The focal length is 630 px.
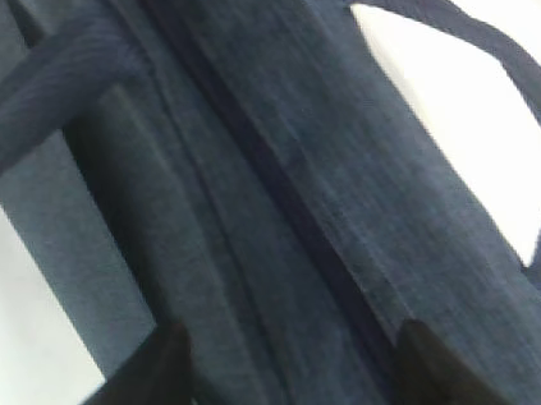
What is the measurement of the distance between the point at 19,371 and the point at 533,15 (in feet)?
1.232

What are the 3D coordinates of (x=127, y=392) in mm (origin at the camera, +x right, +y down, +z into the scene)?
(-21, 27, 91)

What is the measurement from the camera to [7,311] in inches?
12.16

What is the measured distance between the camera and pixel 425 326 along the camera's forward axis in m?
0.115

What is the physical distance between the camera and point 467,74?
0.398 m

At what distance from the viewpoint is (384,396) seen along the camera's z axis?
0.391 ft

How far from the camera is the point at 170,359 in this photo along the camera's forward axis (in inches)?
4.03

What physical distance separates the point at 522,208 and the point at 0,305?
12.33 inches

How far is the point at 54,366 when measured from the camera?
1.032ft

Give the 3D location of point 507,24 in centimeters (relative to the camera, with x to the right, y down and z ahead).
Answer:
(15.3, -11.5, 40.6)

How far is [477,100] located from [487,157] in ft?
0.122

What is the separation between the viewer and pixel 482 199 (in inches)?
15.54

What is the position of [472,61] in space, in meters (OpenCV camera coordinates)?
(0.128, -0.089, 0.399)

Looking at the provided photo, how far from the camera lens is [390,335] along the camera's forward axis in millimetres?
120

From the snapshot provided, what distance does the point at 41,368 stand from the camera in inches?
12.32
